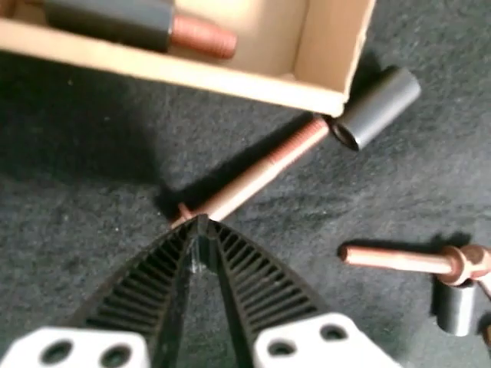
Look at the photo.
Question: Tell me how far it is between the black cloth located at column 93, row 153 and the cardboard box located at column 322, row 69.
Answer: approx 83 mm

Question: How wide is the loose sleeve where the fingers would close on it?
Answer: Looks like 16 mm.

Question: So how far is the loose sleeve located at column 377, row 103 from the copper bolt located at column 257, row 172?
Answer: About 52 mm.

